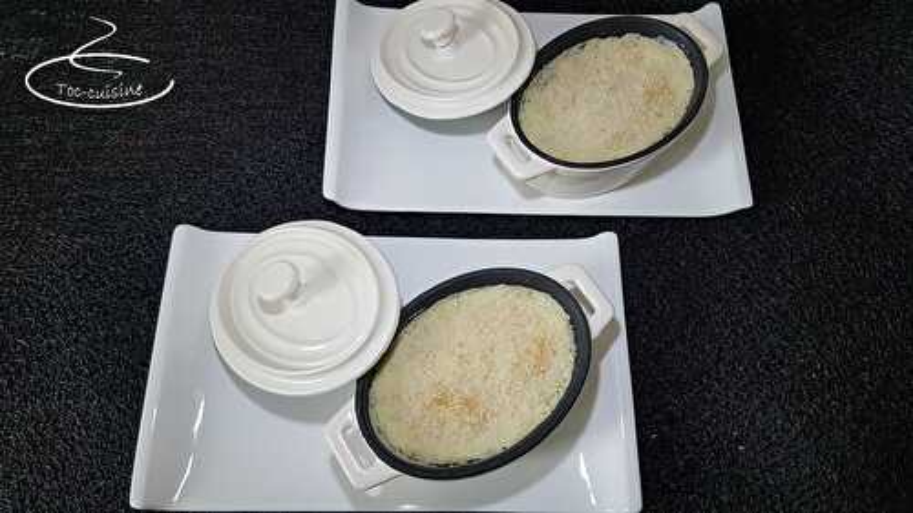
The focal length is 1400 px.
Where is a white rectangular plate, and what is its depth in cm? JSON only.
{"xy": [287, 431], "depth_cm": 72.6}
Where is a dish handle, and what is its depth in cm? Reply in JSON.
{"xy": [355, 451], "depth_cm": 69.3}
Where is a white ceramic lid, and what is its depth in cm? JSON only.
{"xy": [305, 309], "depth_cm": 70.7}
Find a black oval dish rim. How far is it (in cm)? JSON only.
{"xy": [541, 428], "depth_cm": 67.4}
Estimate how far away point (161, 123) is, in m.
0.831
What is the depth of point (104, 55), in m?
0.851
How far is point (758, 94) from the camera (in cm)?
84.3
